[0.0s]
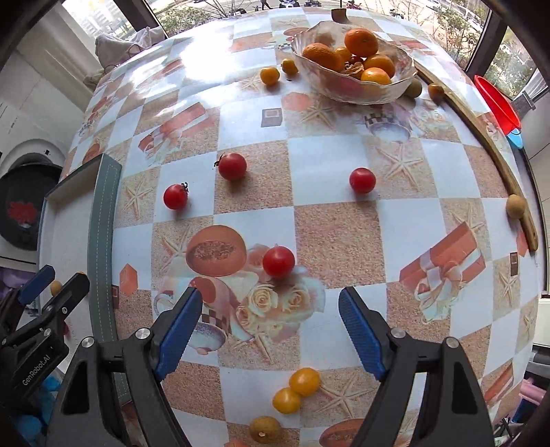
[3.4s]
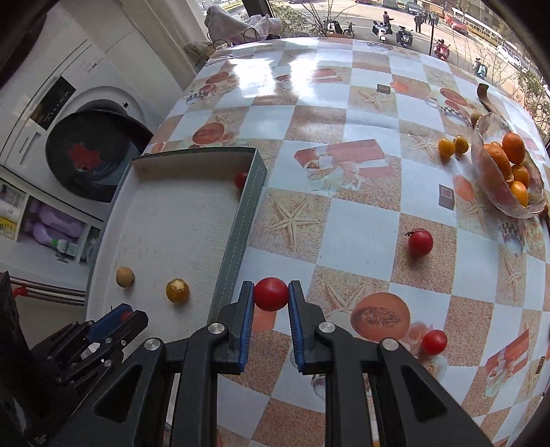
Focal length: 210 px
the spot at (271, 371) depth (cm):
15.5
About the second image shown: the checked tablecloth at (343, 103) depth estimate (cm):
21.8
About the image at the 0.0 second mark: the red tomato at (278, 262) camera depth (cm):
13.4
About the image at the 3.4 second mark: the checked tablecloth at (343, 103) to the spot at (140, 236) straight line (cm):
31.1
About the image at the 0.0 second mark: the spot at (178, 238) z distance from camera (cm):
17.2
